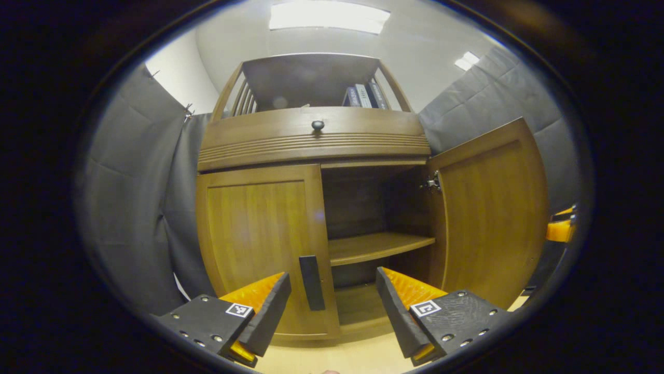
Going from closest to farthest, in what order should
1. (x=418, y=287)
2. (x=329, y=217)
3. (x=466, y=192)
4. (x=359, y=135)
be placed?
(x=418, y=287)
(x=466, y=192)
(x=359, y=135)
(x=329, y=217)

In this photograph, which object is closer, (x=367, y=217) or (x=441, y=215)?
(x=441, y=215)

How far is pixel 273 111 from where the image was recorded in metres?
0.35

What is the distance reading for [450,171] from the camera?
300mm

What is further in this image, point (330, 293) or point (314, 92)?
point (314, 92)

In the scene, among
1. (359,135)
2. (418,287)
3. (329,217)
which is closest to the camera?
(418,287)

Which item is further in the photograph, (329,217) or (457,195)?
(329,217)

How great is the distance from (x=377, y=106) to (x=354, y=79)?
0.893 feet

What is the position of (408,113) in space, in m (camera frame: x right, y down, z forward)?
(0.227, -0.253, 0.399)

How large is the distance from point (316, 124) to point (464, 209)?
38.2cm

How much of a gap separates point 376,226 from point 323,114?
1.842ft

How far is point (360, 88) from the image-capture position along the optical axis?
23.38 inches

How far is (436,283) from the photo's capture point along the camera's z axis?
1.040 ft

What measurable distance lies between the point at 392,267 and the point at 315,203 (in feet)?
1.78

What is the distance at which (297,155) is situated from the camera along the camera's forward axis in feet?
1.07

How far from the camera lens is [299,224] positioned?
0.30 metres

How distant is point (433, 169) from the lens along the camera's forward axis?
0.35m

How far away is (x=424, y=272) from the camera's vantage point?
1.268ft

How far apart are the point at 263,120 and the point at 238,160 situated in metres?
0.13

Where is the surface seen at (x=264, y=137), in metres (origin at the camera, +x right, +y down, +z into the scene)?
(-0.146, -0.130, 0.331)

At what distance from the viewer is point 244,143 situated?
1.057ft

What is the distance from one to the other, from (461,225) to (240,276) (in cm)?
48.4

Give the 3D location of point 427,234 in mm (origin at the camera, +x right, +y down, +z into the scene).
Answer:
(268, 138, 388)
